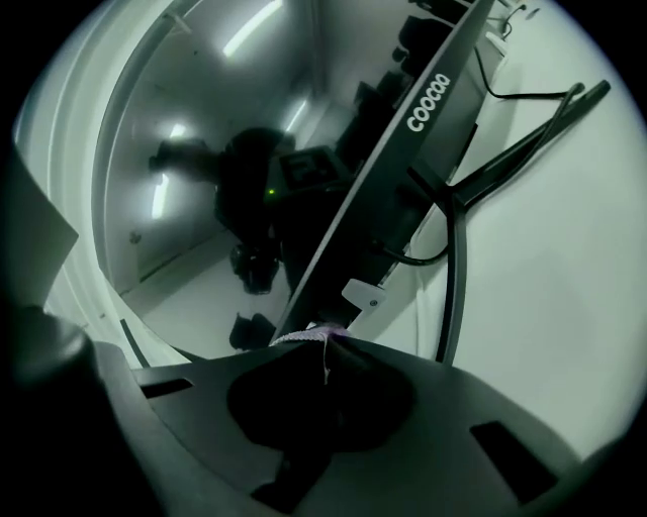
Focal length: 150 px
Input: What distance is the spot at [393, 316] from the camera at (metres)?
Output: 0.209 metres.
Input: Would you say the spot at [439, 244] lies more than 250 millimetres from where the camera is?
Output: No.
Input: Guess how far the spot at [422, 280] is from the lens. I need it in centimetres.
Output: 18.5 centimetres.
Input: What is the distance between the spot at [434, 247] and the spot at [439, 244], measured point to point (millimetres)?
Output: 8 millimetres.
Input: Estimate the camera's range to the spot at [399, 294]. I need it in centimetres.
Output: 21.5 centimetres.
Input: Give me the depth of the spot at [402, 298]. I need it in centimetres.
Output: 20.7 centimetres.
